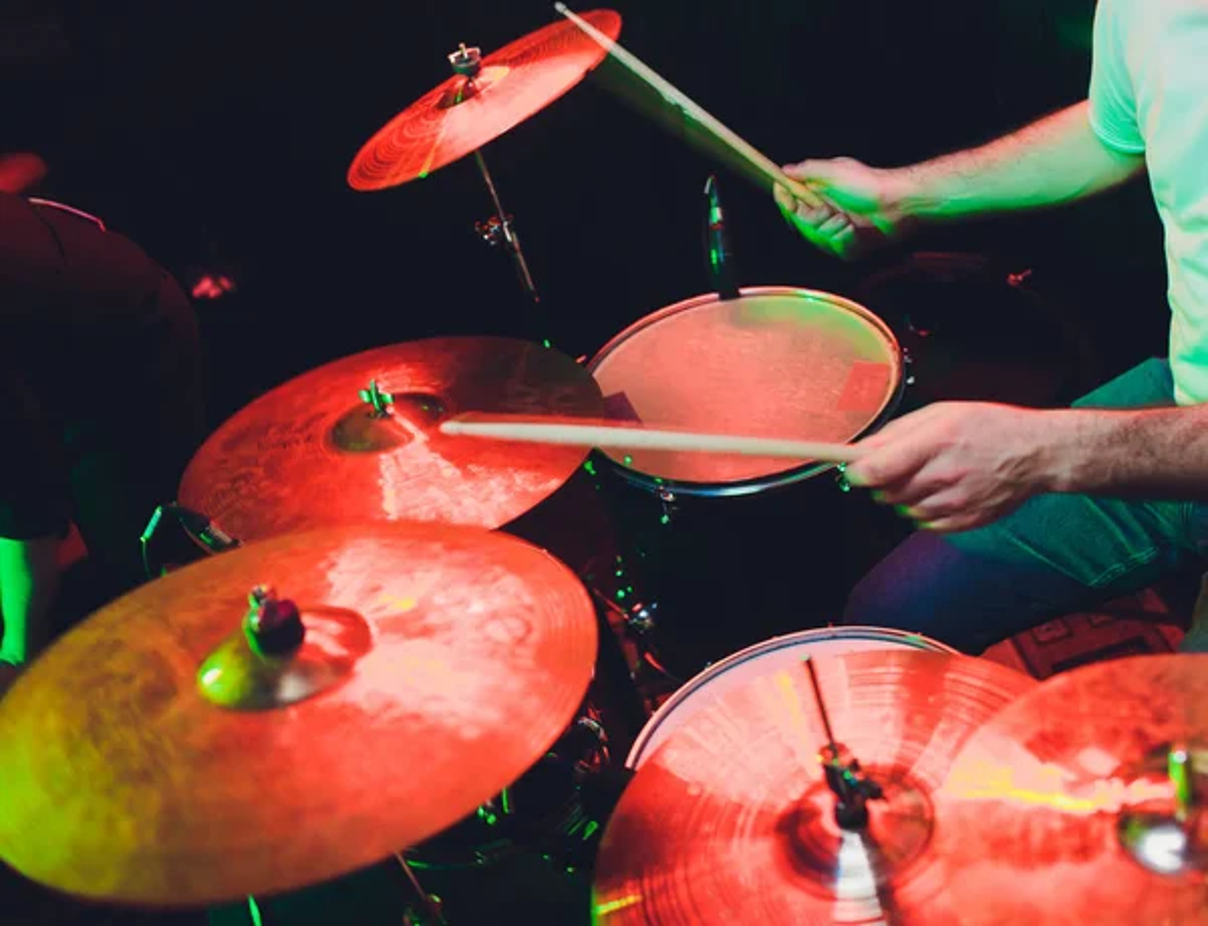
Measured from the camera, the surface at 87,707 is thirty-seven inches away.
The wooden drumstick near 639,437 and the surface at 470,619 sit about seven inches from each other.
Ranking the surface at 542,794 and the surface at 1110,685 by depth, the farther comes out as the surface at 542,794.
The camera is separated from the wooden drumstick near 639,437 by thirty-eight inches.
The picture puts the surface at 470,619 at a depth of thirty-seven inches.
Measured in 3D, the distance from the surface at 542,794 to the surface at 1110,685 is eighteen inches.
